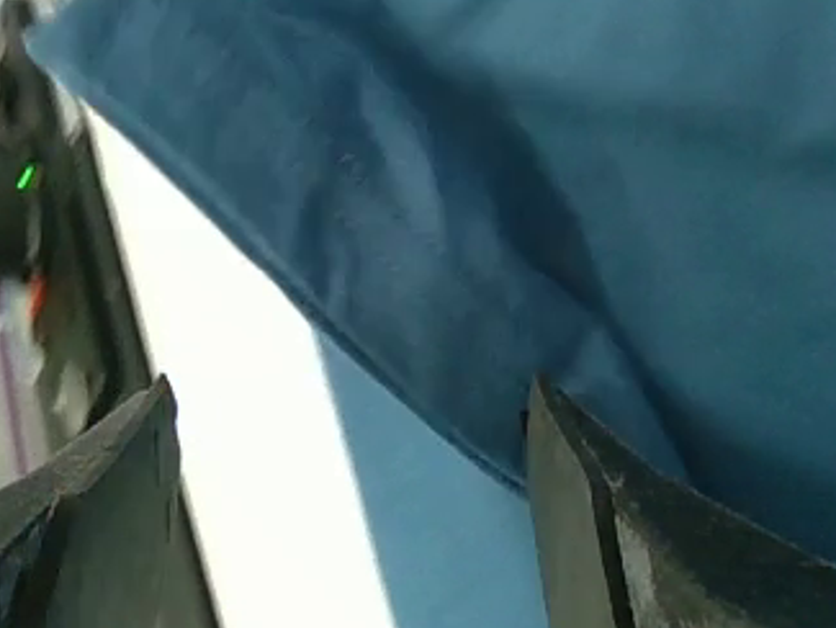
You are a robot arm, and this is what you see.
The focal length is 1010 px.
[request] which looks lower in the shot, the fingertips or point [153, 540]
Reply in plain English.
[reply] In the shot, point [153, 540] appears lower than the fingertips.
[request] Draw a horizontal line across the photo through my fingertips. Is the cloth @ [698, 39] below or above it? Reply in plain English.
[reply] The cloth @ [698, 39] appears above the fingertips in the photo.
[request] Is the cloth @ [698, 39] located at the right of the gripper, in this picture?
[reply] yep
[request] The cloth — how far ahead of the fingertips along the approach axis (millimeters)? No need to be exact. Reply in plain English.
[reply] Close to 36 mm.
